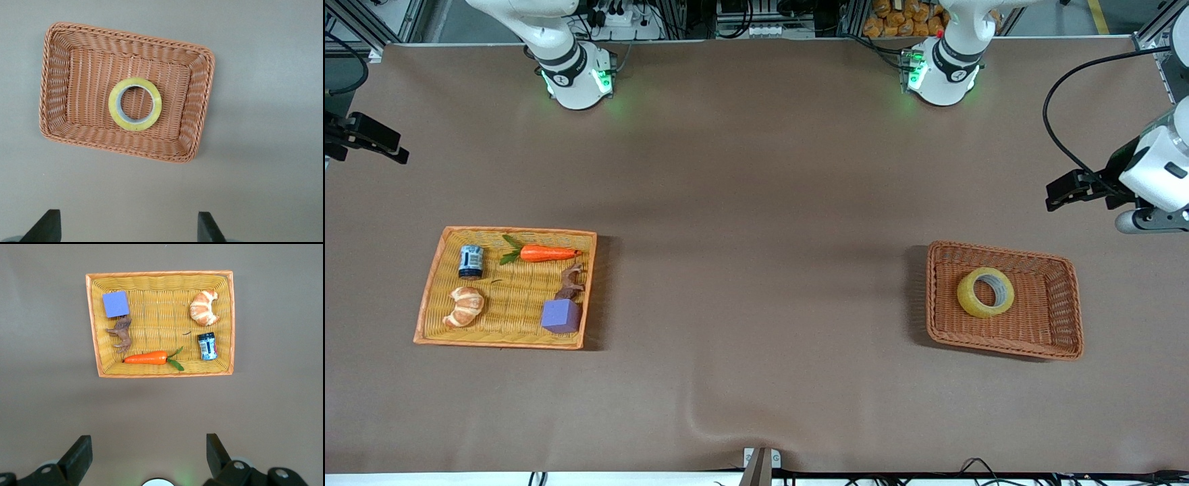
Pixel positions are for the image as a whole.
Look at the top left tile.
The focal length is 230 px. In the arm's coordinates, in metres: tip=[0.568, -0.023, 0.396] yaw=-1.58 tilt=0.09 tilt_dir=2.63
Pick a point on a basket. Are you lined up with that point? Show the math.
Basket: pixel (57, 97)
Going straight down, the gripper lands at: (147, 135)
Error right in the picture ≈ -0.199 m
Error up in the picture ≈ 0.092 m
Picture right, in the arm's axes = (cos(yaw), sin(yaw)) = (cos(-1.58), sin(-1.58)) = (-0.009, -1.000)
Picture up, in the arm's axes = (-sin(yaw), cos(yaw)) = (1.000, -0.009)
Move = error right × picture right + error up × picture up = -0.199 × (-0.009, -1.000) + 0.092 × (1.000, -0.009) = (0.094, 0.198) m
Goal = tip + move = (0.568, -0.023) + (0.094, 0.198) = (0.662, 0.175) m
Distance to move = √(0.094² + 0.198²) = 0.219 m
Lined up (within 0.02 m)? 0.219 ≥ 0.02, so no
